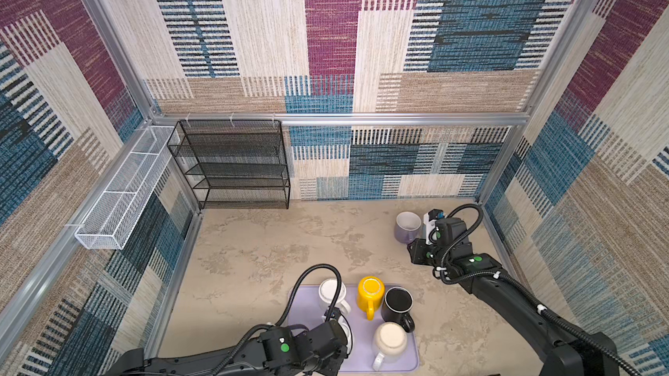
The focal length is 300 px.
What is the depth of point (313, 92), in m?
0.92
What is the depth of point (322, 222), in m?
1.17
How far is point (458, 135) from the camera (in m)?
1.05
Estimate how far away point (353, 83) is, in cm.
89.5
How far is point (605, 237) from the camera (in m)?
0.71
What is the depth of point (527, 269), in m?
1.01
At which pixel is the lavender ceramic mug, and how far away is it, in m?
(408, 224), 1.106 m
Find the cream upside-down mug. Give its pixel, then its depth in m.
(390, 338), 0.788 m
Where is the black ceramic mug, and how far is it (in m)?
(398, 301), 0.848 m
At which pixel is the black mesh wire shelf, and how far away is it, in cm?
(227, 164), 112.6 cm
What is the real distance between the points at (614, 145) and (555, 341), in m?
0.54
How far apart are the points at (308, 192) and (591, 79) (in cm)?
91.5
